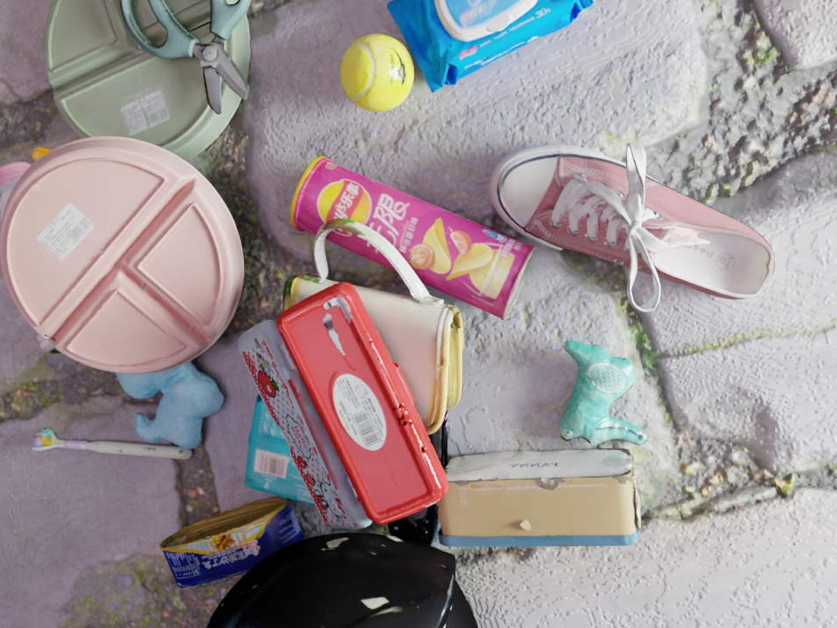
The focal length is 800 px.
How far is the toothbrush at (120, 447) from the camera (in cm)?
85.7
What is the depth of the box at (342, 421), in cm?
68.8
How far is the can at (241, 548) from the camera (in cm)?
79.6
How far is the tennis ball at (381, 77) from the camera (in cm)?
70.1
